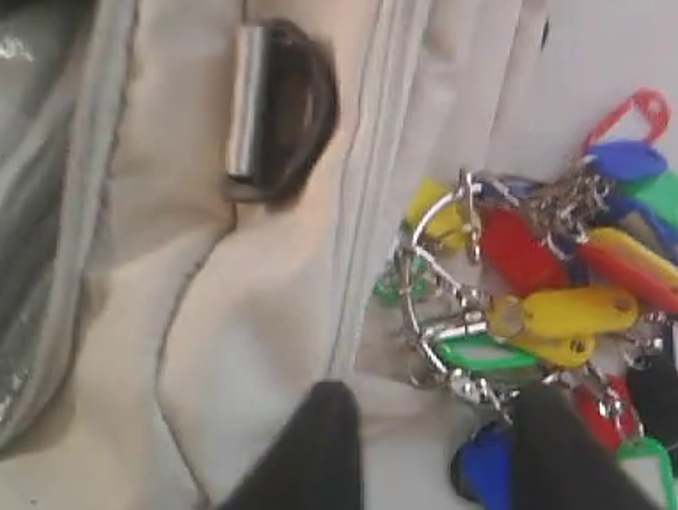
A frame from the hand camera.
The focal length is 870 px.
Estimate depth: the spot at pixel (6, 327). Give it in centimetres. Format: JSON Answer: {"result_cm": 32.5}
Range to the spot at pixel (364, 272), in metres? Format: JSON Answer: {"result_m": 0.224}
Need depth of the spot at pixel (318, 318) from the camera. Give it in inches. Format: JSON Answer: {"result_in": 8.5}
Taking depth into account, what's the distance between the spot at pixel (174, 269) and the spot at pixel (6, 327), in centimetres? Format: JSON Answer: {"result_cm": 12.2}
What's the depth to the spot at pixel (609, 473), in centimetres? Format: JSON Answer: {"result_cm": 9.0}
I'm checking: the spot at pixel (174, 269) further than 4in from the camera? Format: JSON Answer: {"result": true}
